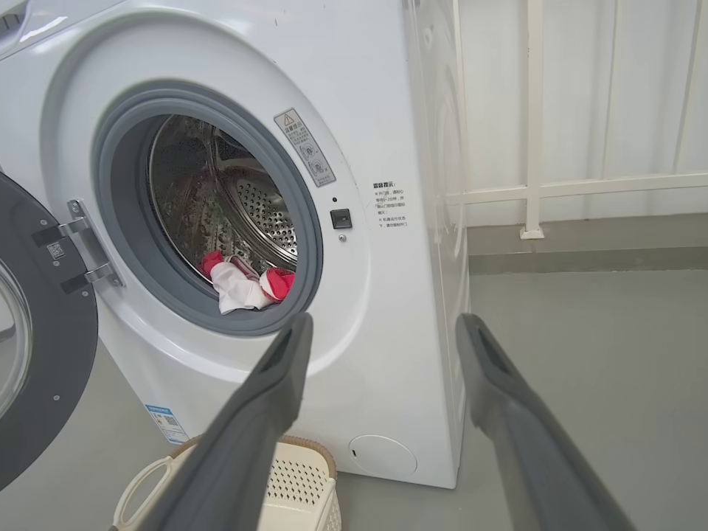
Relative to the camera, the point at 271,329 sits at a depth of 50.3cm.
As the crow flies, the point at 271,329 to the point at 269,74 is 31.5cm.
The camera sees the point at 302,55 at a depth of 31.3cm.
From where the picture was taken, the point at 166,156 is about 63.7cm away.
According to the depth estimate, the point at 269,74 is 34.3cm from the camera.
